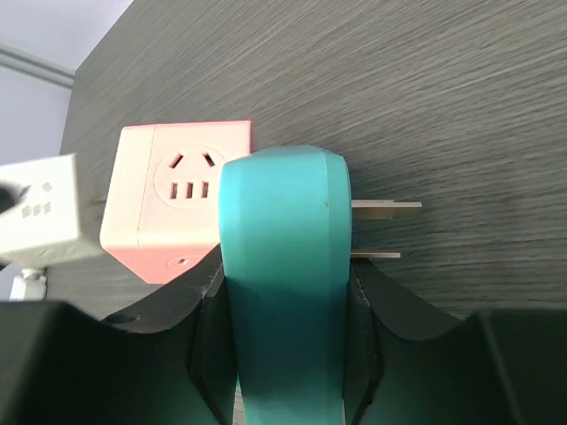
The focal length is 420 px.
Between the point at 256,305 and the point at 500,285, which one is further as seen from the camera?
the point at 500,285

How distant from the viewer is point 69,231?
263 mm

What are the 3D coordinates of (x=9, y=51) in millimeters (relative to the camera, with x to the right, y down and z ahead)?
(-466, -273, 711)

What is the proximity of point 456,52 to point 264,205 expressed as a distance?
0.132m

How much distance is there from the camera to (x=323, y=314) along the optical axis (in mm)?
103

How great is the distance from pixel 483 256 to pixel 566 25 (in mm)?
89

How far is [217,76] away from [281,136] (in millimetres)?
113

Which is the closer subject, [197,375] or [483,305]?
[197,375]

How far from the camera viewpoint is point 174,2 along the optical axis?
0.439m

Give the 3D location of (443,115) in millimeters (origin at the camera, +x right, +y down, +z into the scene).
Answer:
(69, -41, 175)

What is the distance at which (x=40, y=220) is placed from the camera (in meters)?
0.266

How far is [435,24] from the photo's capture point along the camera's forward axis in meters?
0.185

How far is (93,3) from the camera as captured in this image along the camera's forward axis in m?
0.583

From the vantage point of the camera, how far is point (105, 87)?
1.918 ft

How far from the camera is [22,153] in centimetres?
72.7

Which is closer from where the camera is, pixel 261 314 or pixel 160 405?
pixel 160 405

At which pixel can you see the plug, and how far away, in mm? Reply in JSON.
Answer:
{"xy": [280, 295], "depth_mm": 102}

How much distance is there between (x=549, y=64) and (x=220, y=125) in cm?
12.9
